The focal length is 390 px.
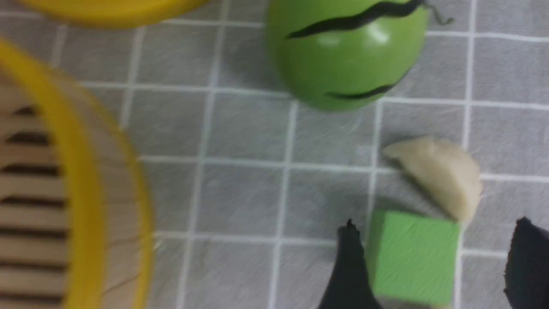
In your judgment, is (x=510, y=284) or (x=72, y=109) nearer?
(x=510, y=284)

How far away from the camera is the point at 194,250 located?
0.223 meters

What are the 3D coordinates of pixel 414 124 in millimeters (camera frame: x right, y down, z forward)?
(78, -22, 231)

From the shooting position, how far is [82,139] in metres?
0.167

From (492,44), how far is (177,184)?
20.8 centimetres

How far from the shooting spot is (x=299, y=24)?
17.0 centimetres

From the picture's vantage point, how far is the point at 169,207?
227 millimetres

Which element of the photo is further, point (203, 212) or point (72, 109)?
point (203, 212)

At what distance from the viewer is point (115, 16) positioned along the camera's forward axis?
0.230m

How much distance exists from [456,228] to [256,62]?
0.480 ft

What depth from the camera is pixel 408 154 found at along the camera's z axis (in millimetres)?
220

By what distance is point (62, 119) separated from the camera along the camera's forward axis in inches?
6.50

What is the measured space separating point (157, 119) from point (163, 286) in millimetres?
98

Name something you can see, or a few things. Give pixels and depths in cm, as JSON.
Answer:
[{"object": "green cube", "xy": [413, 252], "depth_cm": 18.1}]

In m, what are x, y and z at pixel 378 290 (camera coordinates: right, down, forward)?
(0.044, 0.059, 0.178)

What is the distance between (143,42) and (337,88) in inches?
5.37

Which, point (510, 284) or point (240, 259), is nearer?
point (510, 284)

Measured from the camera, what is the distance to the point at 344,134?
0.231 metres
